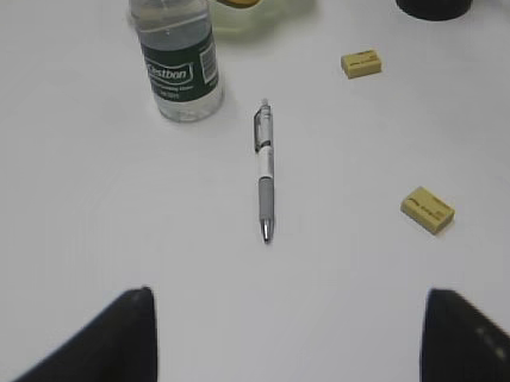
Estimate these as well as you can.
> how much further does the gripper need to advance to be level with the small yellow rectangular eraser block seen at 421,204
29.1 centimetres
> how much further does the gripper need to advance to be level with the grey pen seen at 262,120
37.4 centimetres
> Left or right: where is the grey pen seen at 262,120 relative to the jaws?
left
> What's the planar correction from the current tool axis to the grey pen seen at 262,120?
1.5 centimetres left and 6.2 centimetres down
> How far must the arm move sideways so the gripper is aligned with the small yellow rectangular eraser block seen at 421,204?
10.2 centimetres right
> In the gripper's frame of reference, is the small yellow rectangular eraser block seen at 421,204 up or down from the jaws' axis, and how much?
10.1 centimetres down
